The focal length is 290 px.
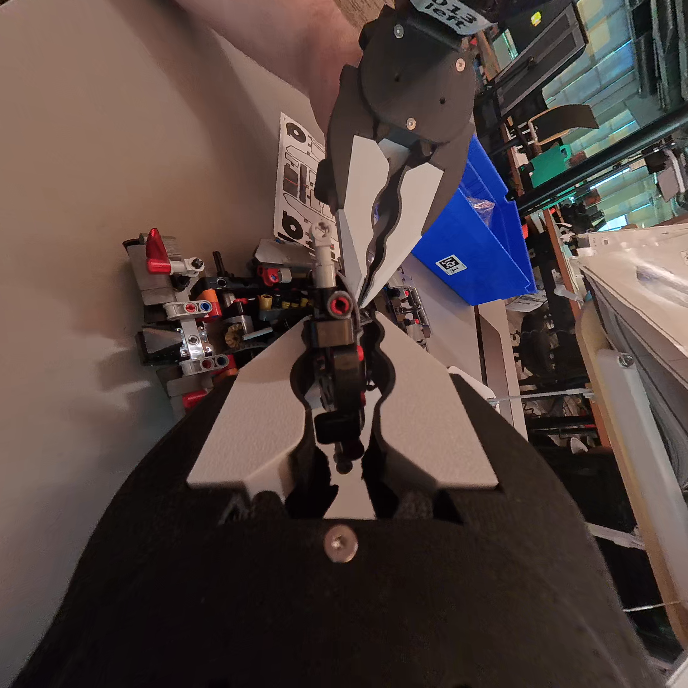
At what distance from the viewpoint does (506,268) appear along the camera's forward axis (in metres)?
0.42

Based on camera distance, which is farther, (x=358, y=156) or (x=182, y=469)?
(x=358, y=156)

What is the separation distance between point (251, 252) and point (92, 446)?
6.30 inches

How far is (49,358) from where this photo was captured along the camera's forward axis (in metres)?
0.14

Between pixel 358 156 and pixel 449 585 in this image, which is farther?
pixel 358 156

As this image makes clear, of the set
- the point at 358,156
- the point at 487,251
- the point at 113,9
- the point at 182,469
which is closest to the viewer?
the point at 182,469

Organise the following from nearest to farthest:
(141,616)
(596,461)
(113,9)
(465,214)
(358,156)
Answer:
1. (141,616)
2. (358,156)
3. (113,9)
4. (465,214)
5. (596,461)

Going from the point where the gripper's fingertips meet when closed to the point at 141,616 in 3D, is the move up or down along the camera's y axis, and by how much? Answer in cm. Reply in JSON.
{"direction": "down", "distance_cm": 5.4}

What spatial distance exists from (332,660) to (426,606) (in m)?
0.01

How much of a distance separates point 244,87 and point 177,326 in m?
0.26

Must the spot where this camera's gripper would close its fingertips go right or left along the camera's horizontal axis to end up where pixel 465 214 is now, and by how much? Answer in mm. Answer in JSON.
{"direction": "right", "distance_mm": 142}

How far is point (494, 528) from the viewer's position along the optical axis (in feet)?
0.18

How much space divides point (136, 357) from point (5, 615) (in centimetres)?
10.8

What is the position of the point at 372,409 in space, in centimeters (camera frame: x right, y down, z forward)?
(2.7, 6.3, 27.8)

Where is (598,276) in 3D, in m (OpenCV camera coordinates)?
(0.244, -0.065, 0.277)

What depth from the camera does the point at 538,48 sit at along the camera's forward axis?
117.7 centimetres

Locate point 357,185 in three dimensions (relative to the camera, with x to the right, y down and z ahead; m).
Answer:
(0.008, -0.096, 0.175)

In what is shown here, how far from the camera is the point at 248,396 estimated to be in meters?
0.08

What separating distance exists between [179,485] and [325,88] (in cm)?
26.0

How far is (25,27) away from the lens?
0.16m

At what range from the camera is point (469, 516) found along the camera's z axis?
57 mm

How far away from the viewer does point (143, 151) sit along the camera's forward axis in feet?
0.63

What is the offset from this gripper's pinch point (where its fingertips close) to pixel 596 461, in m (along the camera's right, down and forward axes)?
(0.782, 0.379, 0.741)

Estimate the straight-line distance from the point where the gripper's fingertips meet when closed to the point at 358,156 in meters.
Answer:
0.10

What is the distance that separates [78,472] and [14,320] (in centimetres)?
7.5

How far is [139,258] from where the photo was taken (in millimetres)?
147

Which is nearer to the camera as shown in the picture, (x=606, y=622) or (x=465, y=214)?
(x=606, y=622)
